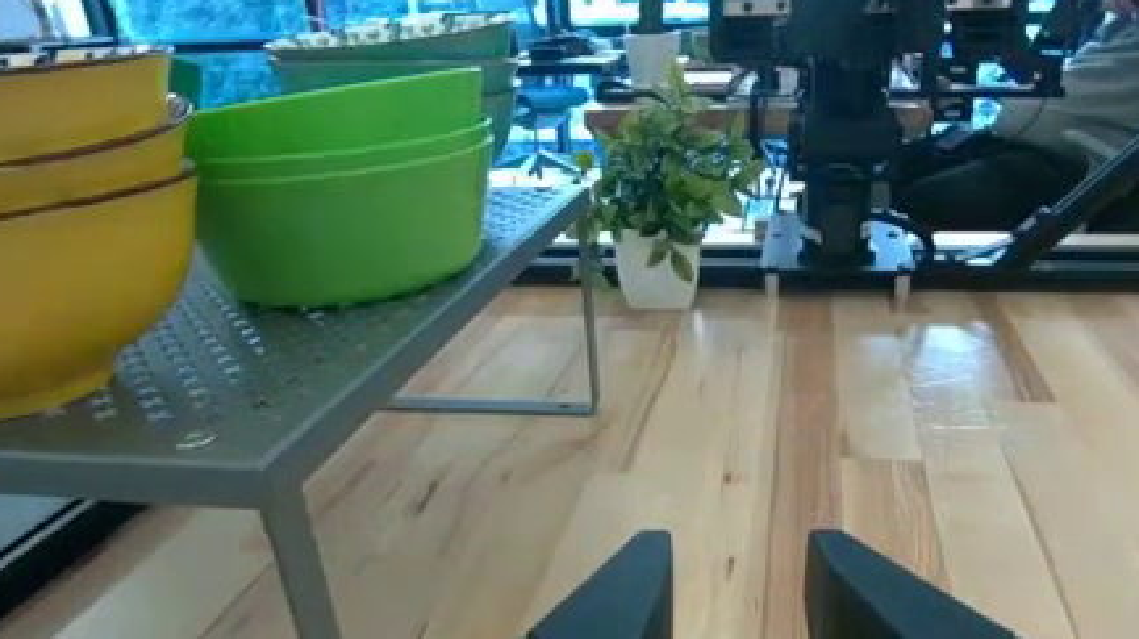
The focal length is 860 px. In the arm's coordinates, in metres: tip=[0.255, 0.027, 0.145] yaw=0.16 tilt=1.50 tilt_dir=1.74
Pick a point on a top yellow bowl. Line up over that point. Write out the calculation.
Top yellow bowl: pixel (24, 103)
Where the gripper would land: below the image
Error right in the image: about -0.141 m
Error up in the image: about 0.098 m
Image right, in the arm's axes = (cos(yaw), sin(yaw)) = (cos(0.16), sin(0.16)) = (0.987, 0.159)
Image up, in the arm's axes = (-sin(yaw), cos(yaw)) = (-0.159, 0.987)
Move = error right * image right + error up * image up = -0.141 * (0.987, 0.159) + 0.098 * (-0.159, 0.987) = (-0.155, 0.074) m
Target = tip + move = (0.255, 0.027) + (-0.155, 0.074) = (0.100, 0.101) m
Length of the move = sqrt((-0.155)^2 + 0.074^2) = 0.172 m
Lined up already (within 0.02 m)? 0.172 >= 0.02, so no
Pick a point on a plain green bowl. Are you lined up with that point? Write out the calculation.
Plain green bowl: pixel (335, 237)
Where the gripper would land: below the image
Error right in the image: about -0.117 m
Error up in the image: about 0.182 m
Image right, in the arm's axes = (cos(yaw), sin(yaw)) = (cos(0.16), sin(0.16)) = (0.987, 0.159)
Image up, in the arm's axes = (-sin(yaw), cos(yaw)) = (-0.159, 0.987)
Move = error right * image right + error up * image up = -0.117 * (0.987, 0.159) + 0.182 * (-0.159, 0.987) = (-0.144, 0.161) m
Target = tip + move = (0.255, 0.027) + (-0.144, 0.161) = (0.111, 0.188) m
Length of the move = sqrt((-0.144)^2 + 0.161^2) = 0.216 m
Lined up (within 0.02 m)? 0.216 >= 0.02, so no
